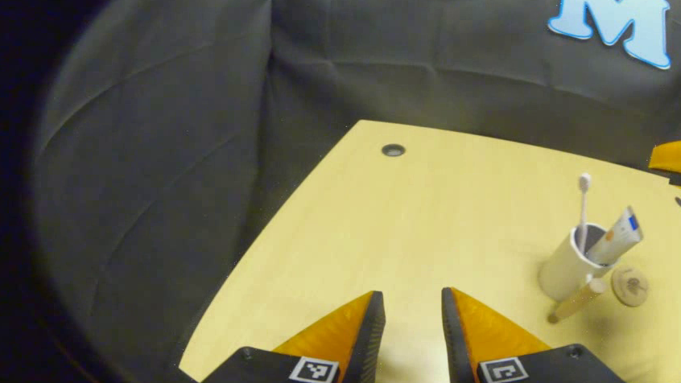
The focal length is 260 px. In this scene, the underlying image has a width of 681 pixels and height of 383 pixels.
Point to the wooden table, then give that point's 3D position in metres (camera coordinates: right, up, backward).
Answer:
(408, 229), at (0.108, -0.071, -0.398)

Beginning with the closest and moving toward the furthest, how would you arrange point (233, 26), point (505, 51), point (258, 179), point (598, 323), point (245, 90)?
point (598, 323) < point (505, 51) < point (233, 26) < point (245, 90) < point (258, 179)

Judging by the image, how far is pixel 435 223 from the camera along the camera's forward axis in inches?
15.76

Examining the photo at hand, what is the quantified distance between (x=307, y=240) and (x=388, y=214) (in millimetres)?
148

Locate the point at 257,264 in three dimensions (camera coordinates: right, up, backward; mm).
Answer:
(-140, -130, -384)

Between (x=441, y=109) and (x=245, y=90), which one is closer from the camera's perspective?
(x=441, y=109)

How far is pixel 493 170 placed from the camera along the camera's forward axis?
495mm

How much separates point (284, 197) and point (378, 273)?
0.90 metres

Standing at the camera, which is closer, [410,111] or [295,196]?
[295,196]

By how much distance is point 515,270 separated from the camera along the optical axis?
0.962ft

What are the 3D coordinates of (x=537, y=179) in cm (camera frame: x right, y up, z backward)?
(43.6, 3.0, -44.9)

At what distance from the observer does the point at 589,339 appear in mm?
158

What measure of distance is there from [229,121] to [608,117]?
1.21 m

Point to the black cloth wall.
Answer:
(158, 133)

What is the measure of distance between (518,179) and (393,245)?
338mm

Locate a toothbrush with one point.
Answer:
(584, 201)

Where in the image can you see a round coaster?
(629,286)

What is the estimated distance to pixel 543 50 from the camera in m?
0.41

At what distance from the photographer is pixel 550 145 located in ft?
1.82

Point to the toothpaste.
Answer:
[617, 236]

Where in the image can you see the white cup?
(567, 265)

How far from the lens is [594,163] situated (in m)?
0.46

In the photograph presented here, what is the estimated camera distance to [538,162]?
50.0cm
